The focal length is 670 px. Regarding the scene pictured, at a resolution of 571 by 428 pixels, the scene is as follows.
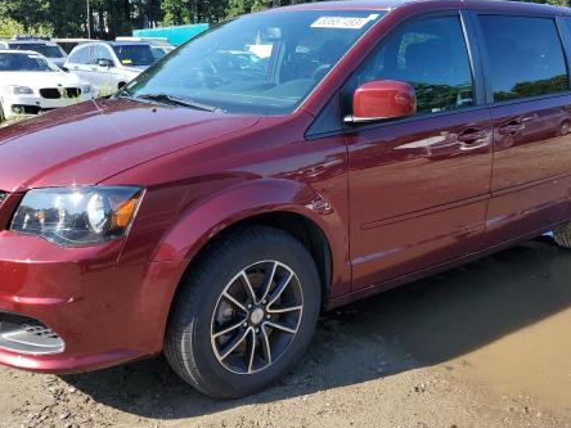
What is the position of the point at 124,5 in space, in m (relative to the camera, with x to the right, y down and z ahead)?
(-17.36, -22.44, 71.32)

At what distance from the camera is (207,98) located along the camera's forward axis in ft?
11.6

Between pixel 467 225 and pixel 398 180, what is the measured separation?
2.40ft

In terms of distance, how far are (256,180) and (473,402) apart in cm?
147

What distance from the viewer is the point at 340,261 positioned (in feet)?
11.0

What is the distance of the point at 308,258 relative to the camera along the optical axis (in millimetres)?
3190

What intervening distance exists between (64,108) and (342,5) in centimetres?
176

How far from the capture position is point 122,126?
3165 mm

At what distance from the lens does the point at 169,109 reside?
3.41 meters

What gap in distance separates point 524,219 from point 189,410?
2593 mm

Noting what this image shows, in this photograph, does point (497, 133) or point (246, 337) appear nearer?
point (246, 337)

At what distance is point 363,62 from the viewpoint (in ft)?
11.2

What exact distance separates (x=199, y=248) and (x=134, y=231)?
0.29m

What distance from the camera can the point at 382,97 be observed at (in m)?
3.13

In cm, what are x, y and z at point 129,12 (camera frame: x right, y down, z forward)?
(-1695, -2193, 7196)

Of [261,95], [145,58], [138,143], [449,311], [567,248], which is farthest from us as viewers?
[145,58]

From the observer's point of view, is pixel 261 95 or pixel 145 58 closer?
pixel 261 95

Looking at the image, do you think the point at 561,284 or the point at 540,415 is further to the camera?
the point at 561,284

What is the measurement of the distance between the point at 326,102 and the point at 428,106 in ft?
2.51

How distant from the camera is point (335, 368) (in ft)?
11.3

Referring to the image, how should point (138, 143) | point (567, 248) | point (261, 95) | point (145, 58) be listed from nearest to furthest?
point (138, 143)
point (261, 95)
point (567, 248)
point (145, 58)

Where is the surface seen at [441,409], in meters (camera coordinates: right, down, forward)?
(0.72, 0.90, 3.09)

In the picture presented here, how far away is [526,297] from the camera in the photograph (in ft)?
14.7
